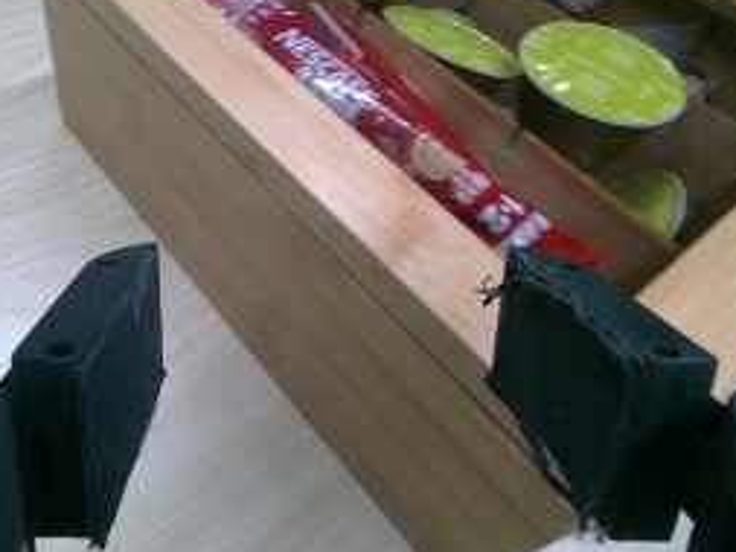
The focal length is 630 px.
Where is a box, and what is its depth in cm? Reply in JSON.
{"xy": [341, 268], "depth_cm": 14.7}
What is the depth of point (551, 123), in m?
0.20
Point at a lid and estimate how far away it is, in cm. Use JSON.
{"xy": [603, 74], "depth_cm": 19.9}
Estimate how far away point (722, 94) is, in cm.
25.4
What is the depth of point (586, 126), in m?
0.19
